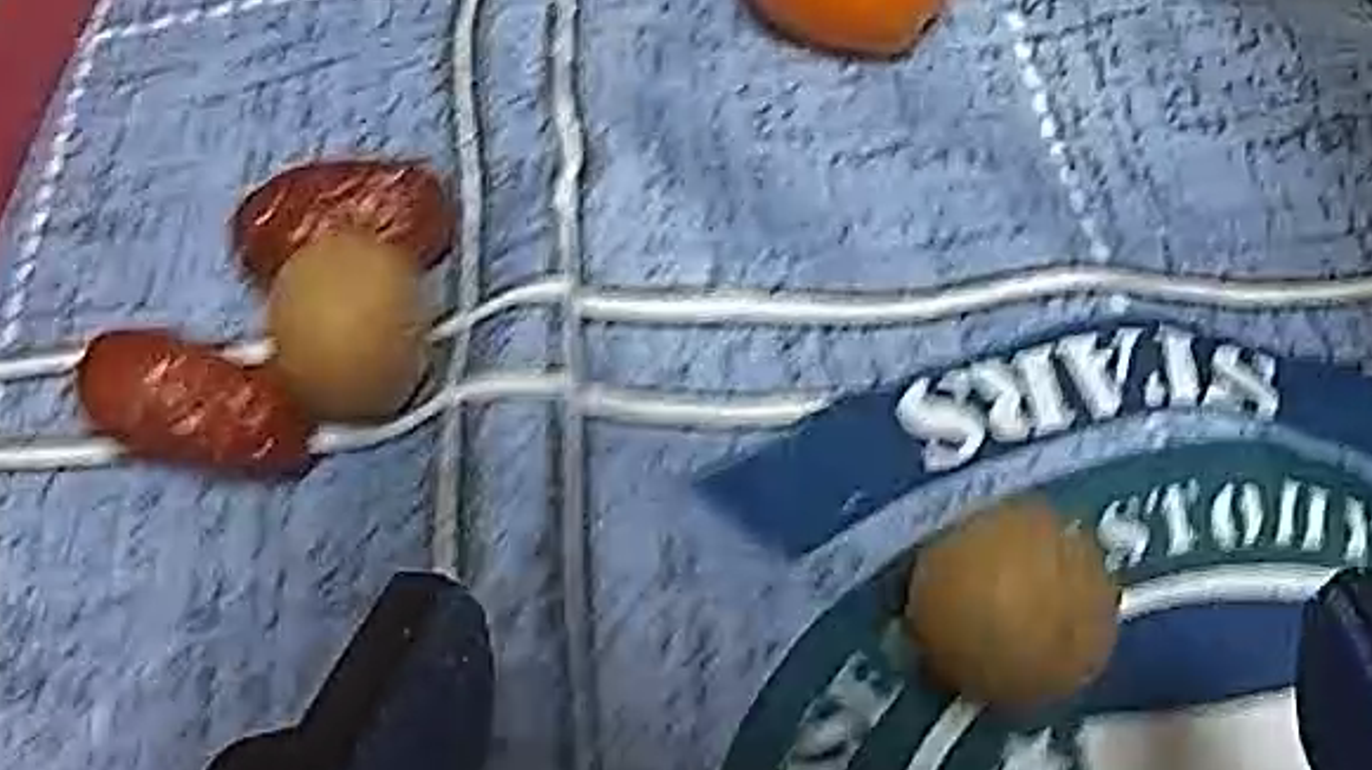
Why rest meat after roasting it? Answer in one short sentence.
Resting helps the meat keep its juices when it is cut.
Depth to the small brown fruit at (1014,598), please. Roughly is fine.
The distance between the lens and the small brown fruit at (1014,598) is 6 in.
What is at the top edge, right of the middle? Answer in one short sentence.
It is a smooth, rounded orange object, only partly in view.
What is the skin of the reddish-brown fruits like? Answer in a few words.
Wrinkled and shiny
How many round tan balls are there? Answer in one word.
Two
